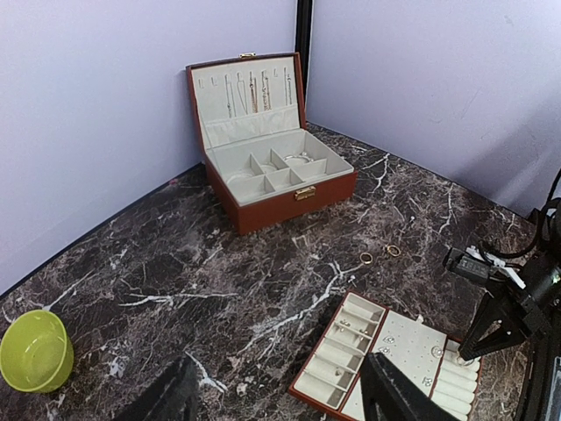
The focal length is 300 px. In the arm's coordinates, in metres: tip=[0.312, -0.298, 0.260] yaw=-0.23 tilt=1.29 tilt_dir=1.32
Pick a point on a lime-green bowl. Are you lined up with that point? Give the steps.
Lime-green bowl: at (36, 346)
Spot straight below the gripper: below the picture
Offset right in the picture ≈ -0.317 m
Offset up in the picture ≈ 0.070 m
Picture right, in the arm's axes = (cos(yaw), sin(yaw)) = (cos(-0.23), sin(-0.23)) = (0.974, -0.228)
Picture up, in the arm's axes = (-sin(yaw), cos(yaw)) = (0.228, 0.974)
Move = offset right × picture right + offset up × picture up = -0.317 × (0.974, -0.228) + 0.070 × (0.228, 0.974) = (-0.293, 0.140) m
Goal = tip + move = (0.312, -0.298) + (-0.293, 0.140) = (0.019, -0.158) m
Length of the move = √((-0.293)² + 0.140²) = 0.325 m
Lined up (within 0.02 m)? 0.325 ≥ 0.02, so no
